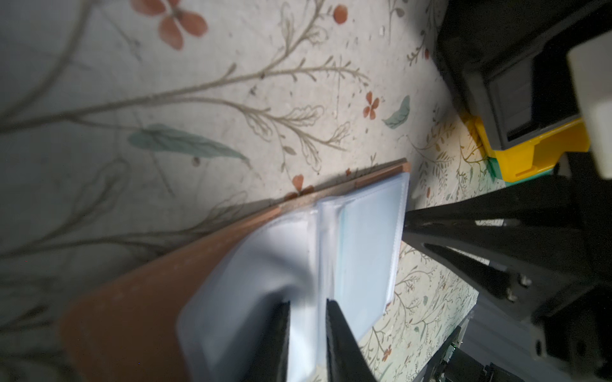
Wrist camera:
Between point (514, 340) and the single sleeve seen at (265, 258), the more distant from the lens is point (514, 340).
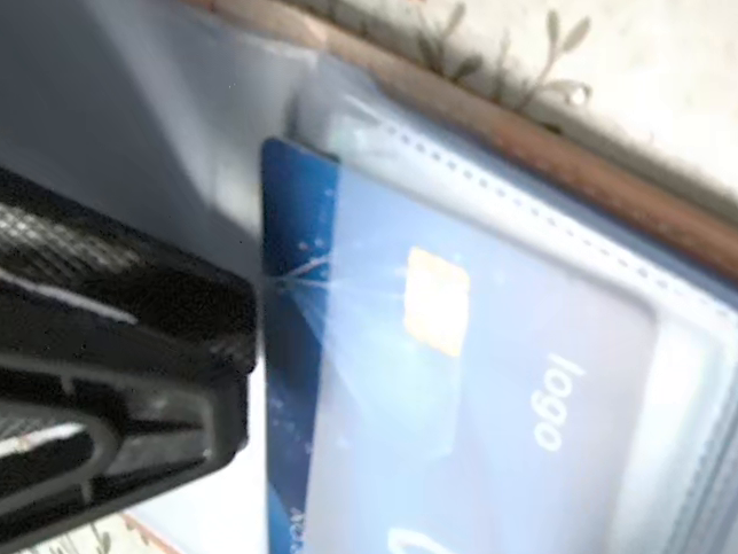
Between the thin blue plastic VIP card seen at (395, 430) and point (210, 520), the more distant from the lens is point (210, 520).
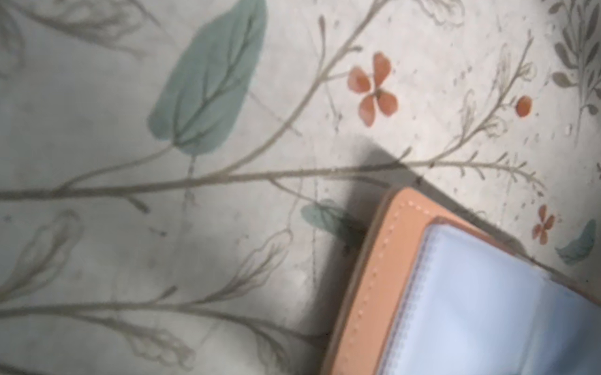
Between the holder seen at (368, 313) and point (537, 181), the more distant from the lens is point (537, 181).
